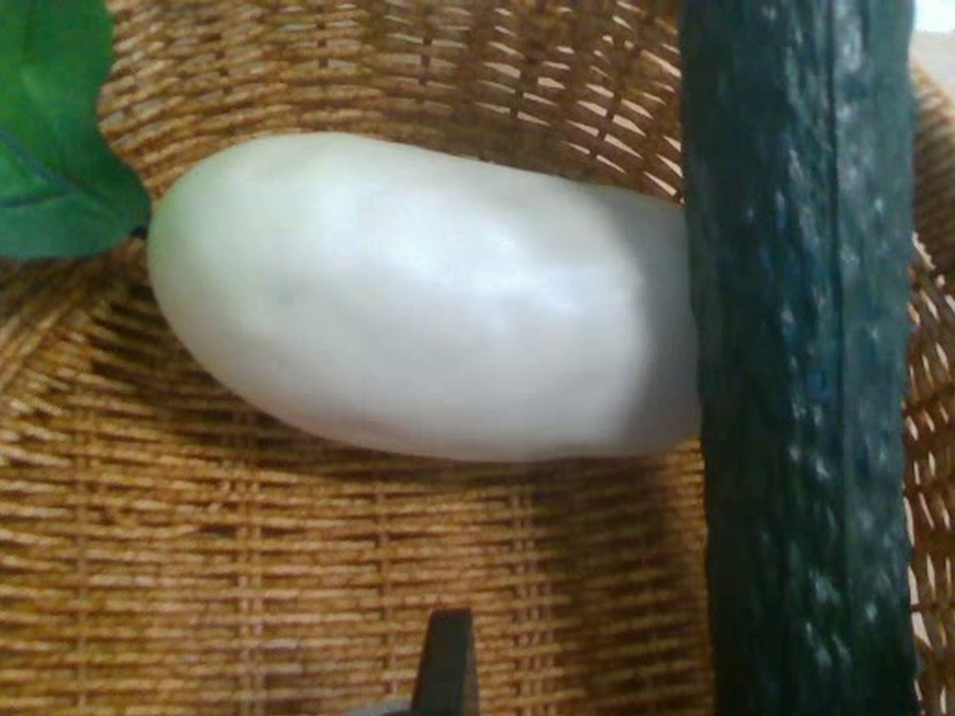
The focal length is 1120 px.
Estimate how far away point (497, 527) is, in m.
0.248
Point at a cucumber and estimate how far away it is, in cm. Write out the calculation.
Position in the image: (796, 88)
Edge pixels: (702, 403), (900, 400)
Size in pixels = sqrt((900 - 702)^2 + (403 - 400)^2) = 198 px
Actual size ≈ 3.3 cm
Depth = focal length * actual size / size in pixels = 1120 * 3.3 / 198 = 18.7 cm
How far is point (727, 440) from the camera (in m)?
0.195
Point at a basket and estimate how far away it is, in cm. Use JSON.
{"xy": [165, 575], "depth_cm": 23.6}
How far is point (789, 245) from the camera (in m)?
0.182
